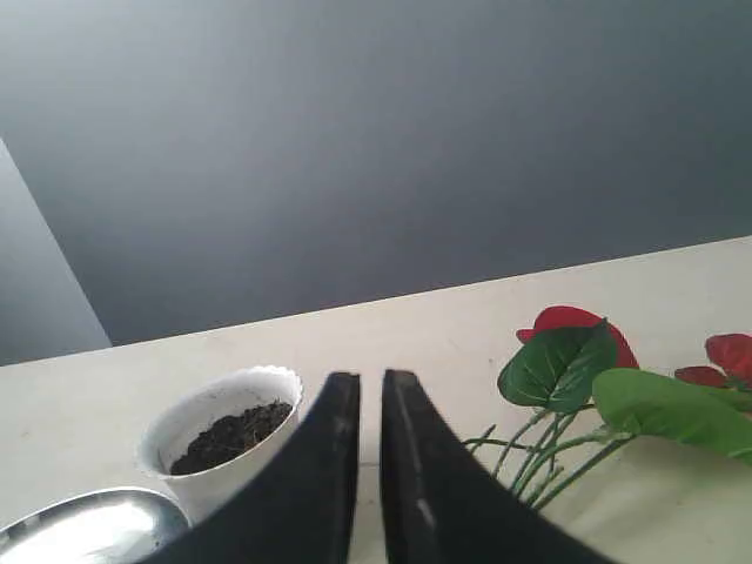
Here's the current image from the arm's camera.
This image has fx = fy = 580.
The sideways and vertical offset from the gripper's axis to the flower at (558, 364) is 12.9 cm to the right and 13.4 cm down.
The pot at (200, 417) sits 38.7 cm from the gripper's fingertips.
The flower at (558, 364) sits 30.6 cm from the gripper's fingertips.
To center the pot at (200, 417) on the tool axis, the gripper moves 13.6 cm to the left and 21.1 cm down.
